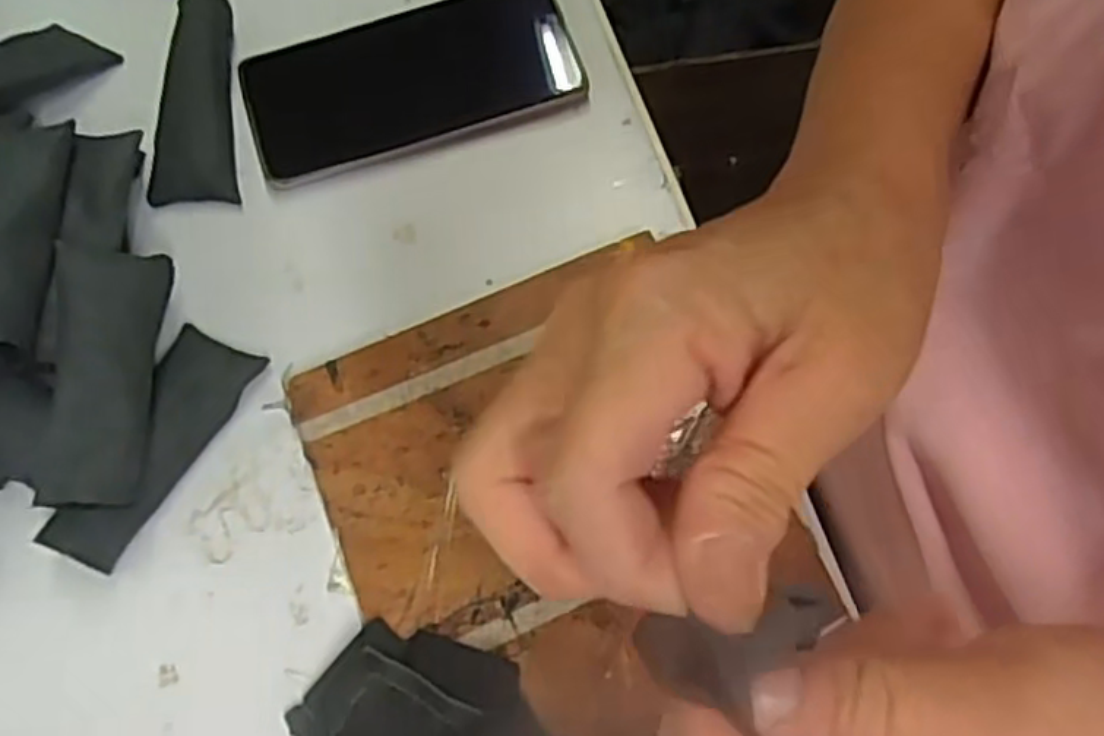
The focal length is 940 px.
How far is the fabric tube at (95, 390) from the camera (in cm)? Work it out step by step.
Endpoints: (116, 252), (89, 505)
True size ≈ 10.3 cm
Size in the image = sqrt((116 - 89)^2 + (505 - 252)^2) = 254 px
Distance from the camera = focal length * true size / size in the image = 940 * 10.3 / 254 = 38.1 cm
